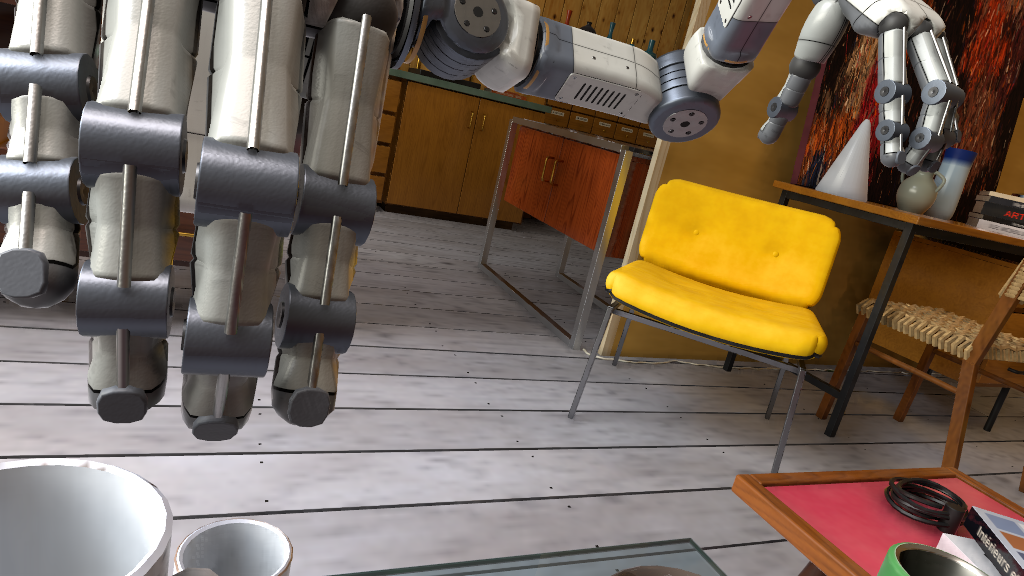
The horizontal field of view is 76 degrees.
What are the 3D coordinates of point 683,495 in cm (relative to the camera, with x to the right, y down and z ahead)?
(41.7, 50.5, 159.5)

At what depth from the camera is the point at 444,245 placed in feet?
11.87

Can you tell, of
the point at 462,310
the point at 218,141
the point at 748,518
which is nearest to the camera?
the point at 218,141

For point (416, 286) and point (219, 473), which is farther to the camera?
point (416, 286)

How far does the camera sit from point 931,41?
1.408ft

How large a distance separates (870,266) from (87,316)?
328.2cm

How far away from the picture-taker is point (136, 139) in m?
0.11

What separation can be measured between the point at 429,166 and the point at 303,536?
3.17 metres

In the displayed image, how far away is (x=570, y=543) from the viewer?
51.65 inches

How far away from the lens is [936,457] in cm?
222.3

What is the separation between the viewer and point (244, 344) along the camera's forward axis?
0.397ft

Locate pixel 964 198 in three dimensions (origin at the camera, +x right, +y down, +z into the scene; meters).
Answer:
(1.955, -0.387, 2.833)

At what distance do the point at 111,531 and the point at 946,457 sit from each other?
7.251 feet

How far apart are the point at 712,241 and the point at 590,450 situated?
2.703 feet

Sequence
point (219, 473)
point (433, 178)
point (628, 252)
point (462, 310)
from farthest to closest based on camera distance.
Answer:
point (433, 178), point (462, 310), point (628, 252), point (219, 473)

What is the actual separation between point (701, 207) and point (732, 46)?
150.6cm

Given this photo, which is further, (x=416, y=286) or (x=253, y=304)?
(x=416, y=286)

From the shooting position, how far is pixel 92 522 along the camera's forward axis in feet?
0.96

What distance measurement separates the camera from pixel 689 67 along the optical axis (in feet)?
2.32

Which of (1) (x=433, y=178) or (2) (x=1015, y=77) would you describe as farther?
(1) (x=433, y=178)

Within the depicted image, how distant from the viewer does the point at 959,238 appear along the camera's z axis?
6.913 feet

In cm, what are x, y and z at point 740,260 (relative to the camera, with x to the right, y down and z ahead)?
(72.4, -8.7, 207.8)

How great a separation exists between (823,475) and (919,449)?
1.61m
